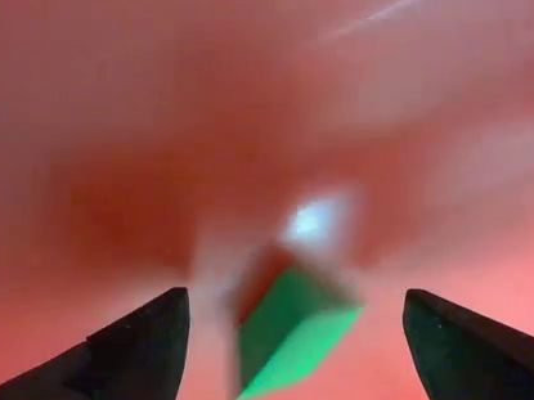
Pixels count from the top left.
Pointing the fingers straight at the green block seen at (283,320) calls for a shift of 3mm to the left and 9mm down.
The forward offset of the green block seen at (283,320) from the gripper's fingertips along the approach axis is 7mm.
